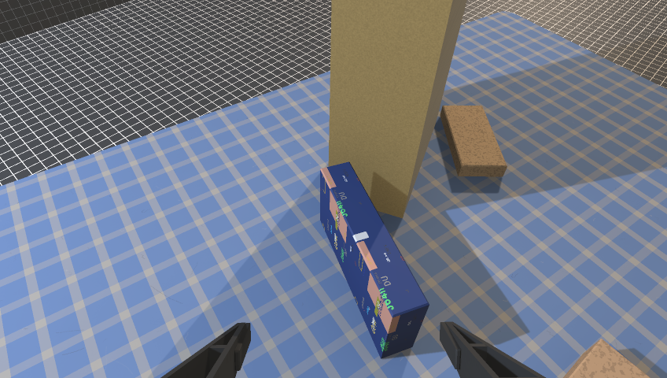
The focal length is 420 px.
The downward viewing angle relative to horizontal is 48°.
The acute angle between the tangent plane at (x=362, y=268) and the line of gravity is 0°.
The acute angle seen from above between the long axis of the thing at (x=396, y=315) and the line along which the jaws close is 70°.
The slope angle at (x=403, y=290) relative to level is 0°.
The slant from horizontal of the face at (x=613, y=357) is 0°.
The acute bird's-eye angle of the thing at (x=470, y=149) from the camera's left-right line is 89°.
